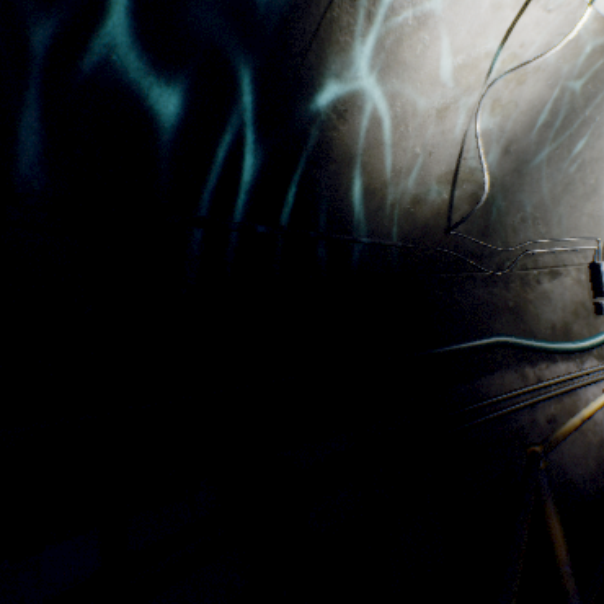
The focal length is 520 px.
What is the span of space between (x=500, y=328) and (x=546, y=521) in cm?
315

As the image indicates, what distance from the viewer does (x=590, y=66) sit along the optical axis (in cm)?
403

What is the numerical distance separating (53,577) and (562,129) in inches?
193

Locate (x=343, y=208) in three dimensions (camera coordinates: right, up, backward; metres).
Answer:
(0.28, 0.62, -3.34)

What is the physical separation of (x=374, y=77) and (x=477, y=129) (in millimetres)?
1224

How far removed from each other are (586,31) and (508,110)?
84 cm

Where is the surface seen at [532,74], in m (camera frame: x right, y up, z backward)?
(1.89, 1.86, -3.84)

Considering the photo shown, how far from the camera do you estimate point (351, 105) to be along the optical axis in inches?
119

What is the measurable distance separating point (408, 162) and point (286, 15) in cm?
163

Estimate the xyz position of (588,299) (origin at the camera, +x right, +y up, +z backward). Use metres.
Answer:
(3.21, 0.03, -5.54)

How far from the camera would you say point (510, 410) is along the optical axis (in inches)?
171

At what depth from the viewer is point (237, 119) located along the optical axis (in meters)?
2.47

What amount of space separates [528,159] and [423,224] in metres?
1.51

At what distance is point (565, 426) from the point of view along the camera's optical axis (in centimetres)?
214

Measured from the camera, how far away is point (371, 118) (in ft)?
10.5

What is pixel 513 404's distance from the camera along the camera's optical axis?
174 inches

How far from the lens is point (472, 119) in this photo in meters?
3.87

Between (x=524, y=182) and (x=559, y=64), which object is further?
(x=524, y=182)

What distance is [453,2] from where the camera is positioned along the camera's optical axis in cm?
290
